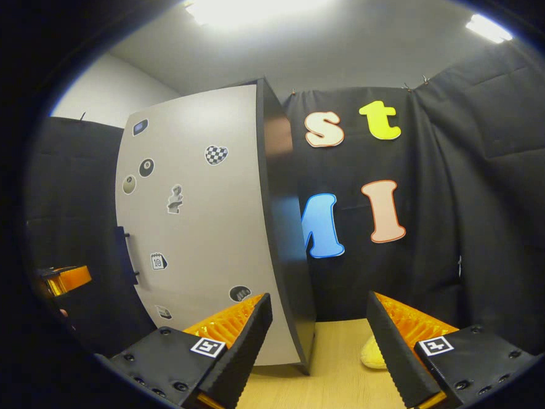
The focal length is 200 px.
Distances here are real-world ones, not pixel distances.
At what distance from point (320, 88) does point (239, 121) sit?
90.6cm

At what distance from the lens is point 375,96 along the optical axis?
847 mm

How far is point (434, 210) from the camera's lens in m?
0.646

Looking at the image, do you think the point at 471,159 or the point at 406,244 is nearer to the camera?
the point at 471,159

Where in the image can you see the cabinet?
[200, 236]

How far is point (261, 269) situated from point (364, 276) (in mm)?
635

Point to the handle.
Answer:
(123, 257)

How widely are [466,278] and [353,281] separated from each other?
0.527 m

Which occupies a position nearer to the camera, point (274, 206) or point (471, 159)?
point (274, 206)

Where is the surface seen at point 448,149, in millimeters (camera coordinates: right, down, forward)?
(767, -311, 588)

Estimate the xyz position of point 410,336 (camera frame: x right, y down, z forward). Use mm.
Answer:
(64, 76, 59)

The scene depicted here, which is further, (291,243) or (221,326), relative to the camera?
(291,243)

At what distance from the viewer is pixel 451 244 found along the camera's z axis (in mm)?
561

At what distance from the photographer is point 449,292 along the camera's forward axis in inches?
20.52

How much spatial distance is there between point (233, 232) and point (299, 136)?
0.725m

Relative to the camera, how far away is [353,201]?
810 mm

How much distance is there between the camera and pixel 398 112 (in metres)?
0.799

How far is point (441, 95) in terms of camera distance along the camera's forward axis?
54.9 centimetres

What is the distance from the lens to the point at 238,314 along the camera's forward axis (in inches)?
4.37
